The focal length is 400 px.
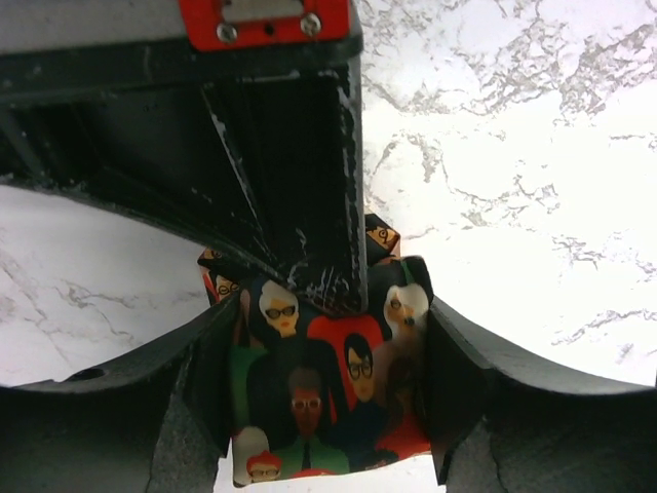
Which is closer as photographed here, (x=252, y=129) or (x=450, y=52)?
(x=252, y=129)

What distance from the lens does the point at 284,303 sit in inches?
4.71

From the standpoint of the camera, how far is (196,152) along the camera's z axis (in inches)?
3.29

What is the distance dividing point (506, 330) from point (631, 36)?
0.421ft

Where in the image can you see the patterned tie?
[308, 390]

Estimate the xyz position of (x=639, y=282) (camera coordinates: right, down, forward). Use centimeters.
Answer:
(13.5, 1.5, 17.6)

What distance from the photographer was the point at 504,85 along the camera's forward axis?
15.7cm

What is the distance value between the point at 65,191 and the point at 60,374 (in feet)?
0.38

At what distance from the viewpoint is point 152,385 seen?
2.78 inches

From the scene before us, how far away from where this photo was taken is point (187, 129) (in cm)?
8.0

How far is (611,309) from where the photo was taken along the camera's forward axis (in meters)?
0.18

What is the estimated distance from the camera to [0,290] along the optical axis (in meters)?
0.15

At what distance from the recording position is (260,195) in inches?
3.45

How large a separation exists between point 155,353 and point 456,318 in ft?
0.25

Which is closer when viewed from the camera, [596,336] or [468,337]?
[468,337]

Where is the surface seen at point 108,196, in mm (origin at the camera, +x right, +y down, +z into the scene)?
(-48, -11, 85)

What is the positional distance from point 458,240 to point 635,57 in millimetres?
102
